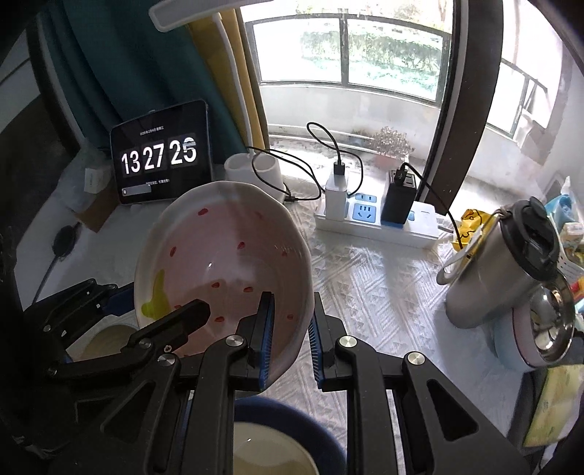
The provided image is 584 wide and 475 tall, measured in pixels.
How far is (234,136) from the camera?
1.162ft

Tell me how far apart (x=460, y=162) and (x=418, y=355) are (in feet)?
1.298

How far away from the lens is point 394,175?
25.5 cm

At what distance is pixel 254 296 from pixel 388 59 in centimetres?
182.7

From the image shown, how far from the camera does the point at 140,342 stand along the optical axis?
0.083 metres

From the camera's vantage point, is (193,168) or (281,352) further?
(193,168)

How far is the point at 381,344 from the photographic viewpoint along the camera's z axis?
225mm

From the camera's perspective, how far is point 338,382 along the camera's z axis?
6.5 centimetres

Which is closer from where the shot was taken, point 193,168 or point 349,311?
point 349,311

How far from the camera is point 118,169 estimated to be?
36.2 cm

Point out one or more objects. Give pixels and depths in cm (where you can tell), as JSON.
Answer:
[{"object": "steel flask", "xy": [500, 270]}, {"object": "power strip", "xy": [376, 223], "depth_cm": 29.6}, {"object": "small steel bowl", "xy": [548, 329]}, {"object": "blue-rimmed bowl", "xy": [288, 439]}]

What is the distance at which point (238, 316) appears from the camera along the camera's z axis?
0.151 meters

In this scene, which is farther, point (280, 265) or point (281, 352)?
point (280, 265)

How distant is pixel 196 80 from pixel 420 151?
5.017 feet

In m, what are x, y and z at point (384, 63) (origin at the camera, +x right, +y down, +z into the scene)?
(0.705, -1.286, 1.171)

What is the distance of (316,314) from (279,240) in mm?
57

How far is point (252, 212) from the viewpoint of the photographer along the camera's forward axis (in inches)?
5.35

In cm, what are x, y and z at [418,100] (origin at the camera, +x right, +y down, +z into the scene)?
(98.3, -105.0, 126.2)
